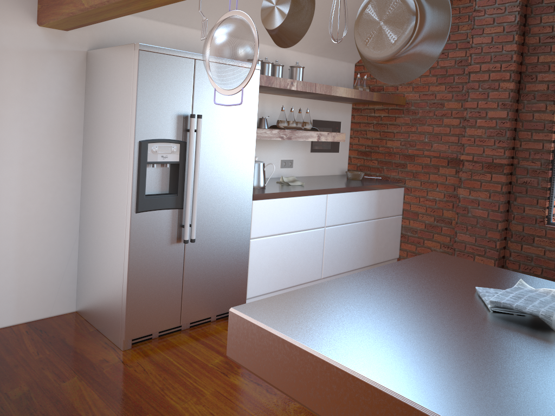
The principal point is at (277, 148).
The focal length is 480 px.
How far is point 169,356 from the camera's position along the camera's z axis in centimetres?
274

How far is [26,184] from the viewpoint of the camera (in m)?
2.99

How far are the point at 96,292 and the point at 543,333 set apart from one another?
2.63 meters

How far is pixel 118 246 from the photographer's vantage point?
2.81 metres

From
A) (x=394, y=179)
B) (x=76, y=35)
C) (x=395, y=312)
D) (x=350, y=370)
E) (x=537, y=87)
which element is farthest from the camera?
(x=394, y=179)

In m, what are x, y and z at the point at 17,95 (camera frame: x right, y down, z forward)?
(-1.59, -0.32, 2.91)

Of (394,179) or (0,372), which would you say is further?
(394,179)

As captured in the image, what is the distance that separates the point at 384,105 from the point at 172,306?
2.98m

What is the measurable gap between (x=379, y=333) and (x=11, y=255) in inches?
105

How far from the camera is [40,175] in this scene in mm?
3040

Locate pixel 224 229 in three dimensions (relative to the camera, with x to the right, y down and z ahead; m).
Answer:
(-0.36, 0.54, 3.18)

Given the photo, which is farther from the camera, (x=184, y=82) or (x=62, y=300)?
(x=62, y=300)

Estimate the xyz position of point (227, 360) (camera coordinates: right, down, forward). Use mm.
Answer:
(-287, 1217, 2729)

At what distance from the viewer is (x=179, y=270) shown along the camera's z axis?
2.96m

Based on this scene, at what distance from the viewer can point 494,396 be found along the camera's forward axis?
33.8 inches

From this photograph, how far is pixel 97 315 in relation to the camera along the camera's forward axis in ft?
9.88

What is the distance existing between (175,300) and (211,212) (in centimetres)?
59

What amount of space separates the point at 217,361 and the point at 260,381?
0.31 metres

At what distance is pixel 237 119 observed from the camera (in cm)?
318

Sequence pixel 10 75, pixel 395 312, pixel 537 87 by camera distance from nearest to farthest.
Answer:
pixel 395 312, pixel 10 75, pixel 537 87

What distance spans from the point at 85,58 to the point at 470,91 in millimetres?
3095

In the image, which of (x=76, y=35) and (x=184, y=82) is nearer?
(x=184, y=82)

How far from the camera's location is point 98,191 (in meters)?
3.01
